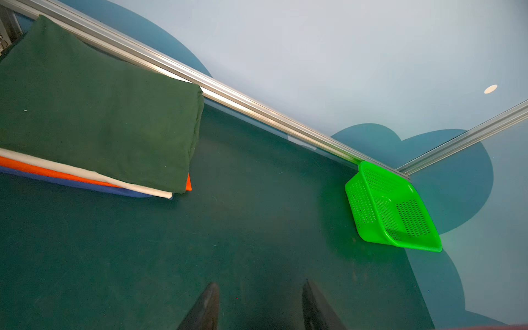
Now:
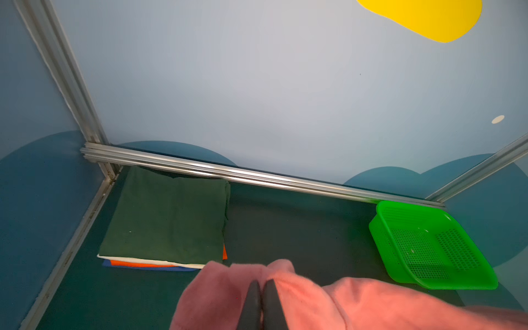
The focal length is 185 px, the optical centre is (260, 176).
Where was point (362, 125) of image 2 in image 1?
[375, 58]
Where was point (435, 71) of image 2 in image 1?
out of view
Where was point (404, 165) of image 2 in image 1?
[392, 127]
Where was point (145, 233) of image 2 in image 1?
[58, 122]
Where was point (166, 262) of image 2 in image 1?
[95, 175]
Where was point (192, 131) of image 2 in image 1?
out of view
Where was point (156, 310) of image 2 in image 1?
[75, 240]
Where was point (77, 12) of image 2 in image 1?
out of view
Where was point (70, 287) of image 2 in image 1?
out of view
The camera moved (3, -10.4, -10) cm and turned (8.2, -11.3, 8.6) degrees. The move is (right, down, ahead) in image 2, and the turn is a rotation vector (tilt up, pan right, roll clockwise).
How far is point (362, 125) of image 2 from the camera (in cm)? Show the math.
In image 1: (375, 58)
Lens distortion: small, but non-square pixels can throw off triangulation
Estimated depth ≈ 49.3 cm
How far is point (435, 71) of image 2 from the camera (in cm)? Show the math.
In image 1: out of view, so can't triangulate
Estimated depth ≈ 39.0 cm
